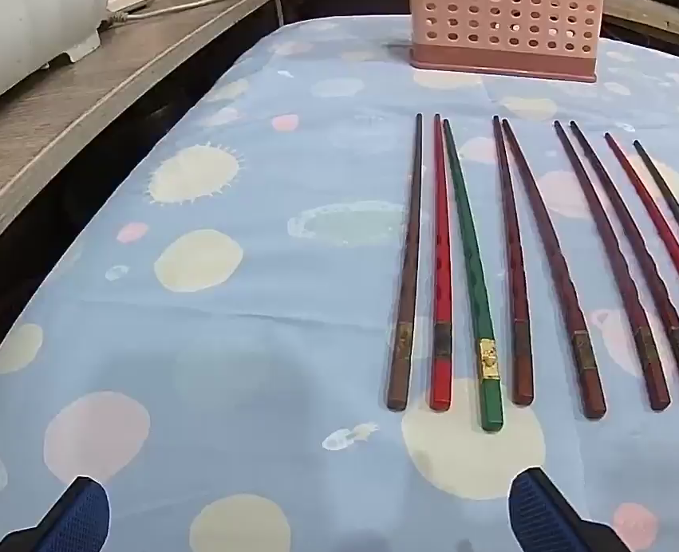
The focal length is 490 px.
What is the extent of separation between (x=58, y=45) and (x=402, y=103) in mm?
297

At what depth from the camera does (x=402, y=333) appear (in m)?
0.205

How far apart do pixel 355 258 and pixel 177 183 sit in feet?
0.468

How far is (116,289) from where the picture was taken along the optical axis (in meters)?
0.242

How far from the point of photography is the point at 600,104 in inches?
14.46

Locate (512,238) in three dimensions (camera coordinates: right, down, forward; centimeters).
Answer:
(9.0, -2.1, 24.3)

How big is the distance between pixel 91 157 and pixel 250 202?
17.32 inches

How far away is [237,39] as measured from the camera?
58.2 cm

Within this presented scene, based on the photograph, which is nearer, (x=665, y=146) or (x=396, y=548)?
(x=396, y=548)

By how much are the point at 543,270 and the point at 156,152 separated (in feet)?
0.924

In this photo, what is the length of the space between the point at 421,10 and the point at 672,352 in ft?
1.155

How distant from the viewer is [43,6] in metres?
0.296

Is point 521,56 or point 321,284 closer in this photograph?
point 321,284

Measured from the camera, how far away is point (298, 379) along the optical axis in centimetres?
19.5

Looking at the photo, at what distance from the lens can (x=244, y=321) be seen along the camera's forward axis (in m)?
0.219

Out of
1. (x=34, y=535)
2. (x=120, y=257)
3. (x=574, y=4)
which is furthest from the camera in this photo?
(x=574, y=4)

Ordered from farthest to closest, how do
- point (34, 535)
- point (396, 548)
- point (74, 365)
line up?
point (74, 365), point (396, 548), point (34, 535)

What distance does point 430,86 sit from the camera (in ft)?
1.292

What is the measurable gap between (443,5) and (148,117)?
37.2cm

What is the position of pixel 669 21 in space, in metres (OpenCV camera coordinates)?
(0.531, -0.424, 0.577)

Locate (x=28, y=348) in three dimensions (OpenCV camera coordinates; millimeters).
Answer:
(-162, 34, 217)

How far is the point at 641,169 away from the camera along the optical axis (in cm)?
29.5

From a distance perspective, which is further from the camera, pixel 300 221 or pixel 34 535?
pixel 300 221
